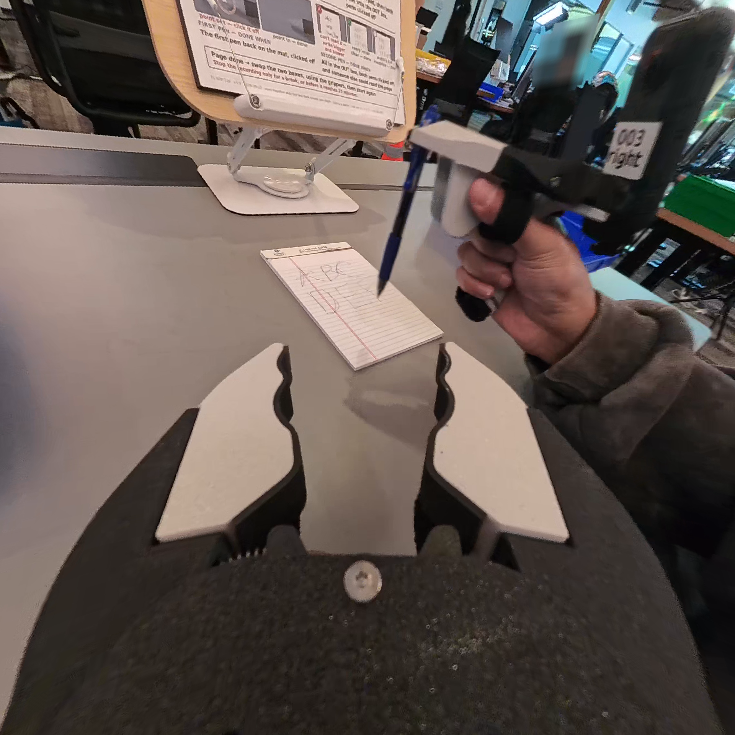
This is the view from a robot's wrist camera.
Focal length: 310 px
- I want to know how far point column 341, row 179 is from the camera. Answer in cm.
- 62.0 centimeters.
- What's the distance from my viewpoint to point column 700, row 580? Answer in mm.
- 243 millimeters.
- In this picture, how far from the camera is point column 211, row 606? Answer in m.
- 0.046 meters.
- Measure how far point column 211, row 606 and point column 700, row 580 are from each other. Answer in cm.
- 37.2 centimeters.
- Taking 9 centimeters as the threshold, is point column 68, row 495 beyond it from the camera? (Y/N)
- Y.
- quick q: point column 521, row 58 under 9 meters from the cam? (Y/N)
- Y.
